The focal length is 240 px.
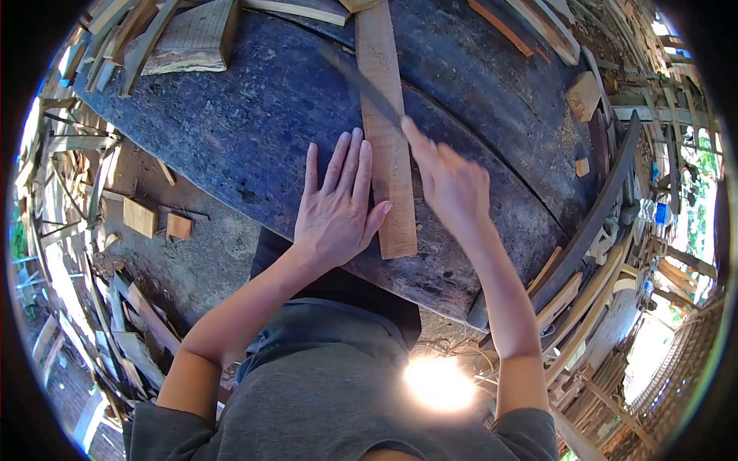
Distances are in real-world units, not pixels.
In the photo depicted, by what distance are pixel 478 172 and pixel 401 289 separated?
0.202 metres

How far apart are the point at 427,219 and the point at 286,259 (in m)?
0.196

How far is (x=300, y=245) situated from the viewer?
10.86 inches

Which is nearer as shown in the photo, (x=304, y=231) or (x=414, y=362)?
(x=304, y=231)

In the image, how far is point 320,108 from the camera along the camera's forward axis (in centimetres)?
26.5

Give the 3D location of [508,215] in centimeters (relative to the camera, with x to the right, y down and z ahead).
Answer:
(23.1, -2.7, 34.9)

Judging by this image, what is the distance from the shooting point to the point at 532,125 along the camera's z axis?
0.316 metres

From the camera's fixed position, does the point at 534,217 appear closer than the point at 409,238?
No

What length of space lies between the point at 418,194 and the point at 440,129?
99 mm

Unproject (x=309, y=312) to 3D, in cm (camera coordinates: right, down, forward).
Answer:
(-9.3, 12.2, 33.4)

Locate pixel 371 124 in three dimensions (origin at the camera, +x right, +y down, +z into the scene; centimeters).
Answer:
(-0.1, -13.0, 26.9)

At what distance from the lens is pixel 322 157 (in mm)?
281

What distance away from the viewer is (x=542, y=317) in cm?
37.7

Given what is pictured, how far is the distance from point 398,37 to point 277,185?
0.887 ft

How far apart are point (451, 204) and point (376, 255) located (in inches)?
5.00

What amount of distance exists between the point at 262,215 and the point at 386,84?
233 mm

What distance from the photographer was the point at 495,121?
12.00 inches

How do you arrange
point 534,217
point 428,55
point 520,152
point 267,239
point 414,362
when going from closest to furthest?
point 428,55
point 520,152
point 534,217
point 267,239
point 414,362

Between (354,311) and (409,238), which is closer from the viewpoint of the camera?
(409,238)

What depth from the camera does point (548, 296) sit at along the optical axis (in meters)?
0.377

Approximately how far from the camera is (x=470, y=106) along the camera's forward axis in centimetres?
29.3

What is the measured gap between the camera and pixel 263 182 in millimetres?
277

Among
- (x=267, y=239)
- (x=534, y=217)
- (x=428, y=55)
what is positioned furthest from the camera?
(x=267, y=239)
